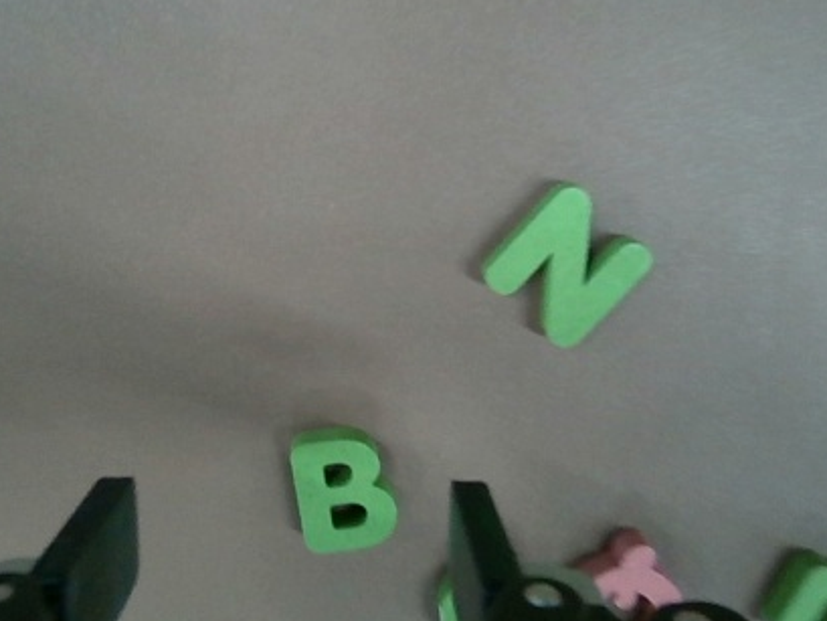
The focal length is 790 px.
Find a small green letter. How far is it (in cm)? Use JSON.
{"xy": [344, 496], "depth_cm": 20.1}
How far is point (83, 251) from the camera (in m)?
0.195
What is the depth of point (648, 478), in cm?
20.6
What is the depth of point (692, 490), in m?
0.207
